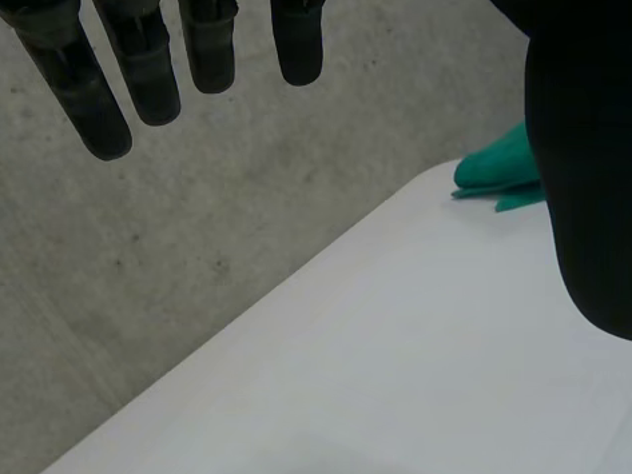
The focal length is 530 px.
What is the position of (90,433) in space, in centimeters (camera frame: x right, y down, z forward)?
(-27.2, 23.7, 61.3)

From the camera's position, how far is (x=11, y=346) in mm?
578

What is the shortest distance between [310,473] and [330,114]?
628 mm

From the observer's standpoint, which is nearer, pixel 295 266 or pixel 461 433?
pixel 461 433

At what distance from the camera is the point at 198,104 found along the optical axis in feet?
2.39

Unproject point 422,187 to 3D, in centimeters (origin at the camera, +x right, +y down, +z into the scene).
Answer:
(17.1, -7.8, 84.8)

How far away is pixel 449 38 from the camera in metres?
1.03

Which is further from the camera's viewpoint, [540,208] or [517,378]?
[540,208]

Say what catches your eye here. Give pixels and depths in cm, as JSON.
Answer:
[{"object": "green cloth", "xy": [504, 171], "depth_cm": 59.7}]

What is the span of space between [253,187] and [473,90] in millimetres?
545

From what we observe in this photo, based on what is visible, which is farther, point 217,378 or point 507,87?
point 507,87

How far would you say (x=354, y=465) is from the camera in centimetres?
32.1

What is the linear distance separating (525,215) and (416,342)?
207 mm

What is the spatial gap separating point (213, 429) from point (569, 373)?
29.9 centimetres

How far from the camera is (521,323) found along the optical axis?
0.37 meters

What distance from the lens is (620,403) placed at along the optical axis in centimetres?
26.6

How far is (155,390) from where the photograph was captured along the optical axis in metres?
0.63

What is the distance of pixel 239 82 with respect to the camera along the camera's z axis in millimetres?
767
